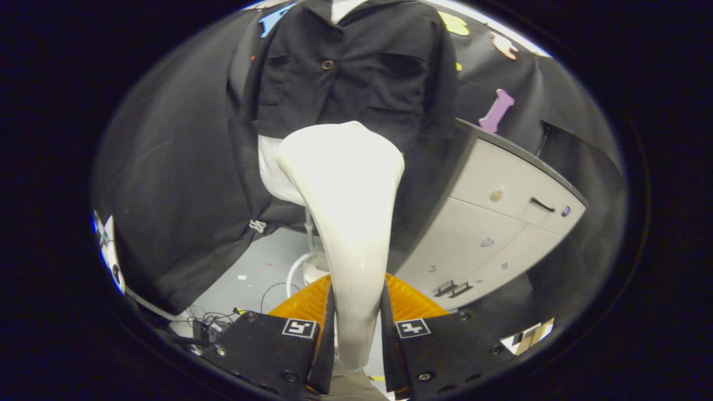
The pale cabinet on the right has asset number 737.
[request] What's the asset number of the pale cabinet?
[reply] The pale cabinet's asset number is 737.
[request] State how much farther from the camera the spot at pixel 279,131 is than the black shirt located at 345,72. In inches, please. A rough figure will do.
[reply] 3
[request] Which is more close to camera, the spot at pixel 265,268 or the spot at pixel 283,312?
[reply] spot at pixel 283,312
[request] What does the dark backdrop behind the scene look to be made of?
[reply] black fabric
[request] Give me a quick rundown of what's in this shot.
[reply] A gripper with orange-yellow parts and square markers is holding a smooth white object in front of a dark garment. Black fabric covers the backdrop, with some colourful letters along it. A pale cabinet stands to the right, and there are cables on the grey floor at the lower left.
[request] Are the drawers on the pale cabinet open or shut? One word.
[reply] shut
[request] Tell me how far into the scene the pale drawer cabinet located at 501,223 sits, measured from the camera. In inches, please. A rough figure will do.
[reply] 14
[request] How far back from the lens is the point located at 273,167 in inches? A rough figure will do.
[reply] 15
